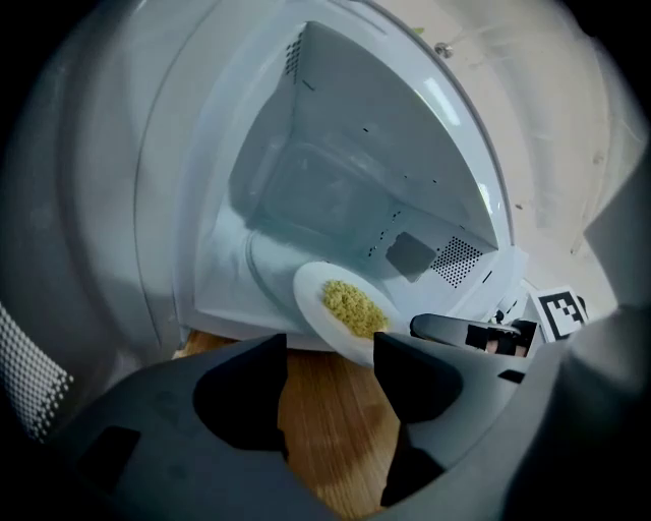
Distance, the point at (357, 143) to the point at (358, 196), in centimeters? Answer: 13.9 centimeters
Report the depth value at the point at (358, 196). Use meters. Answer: Approximately 0.328 meters.
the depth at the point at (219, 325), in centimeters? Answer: Its depth is about 10.6 centimeters.
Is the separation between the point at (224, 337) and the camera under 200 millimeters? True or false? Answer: true
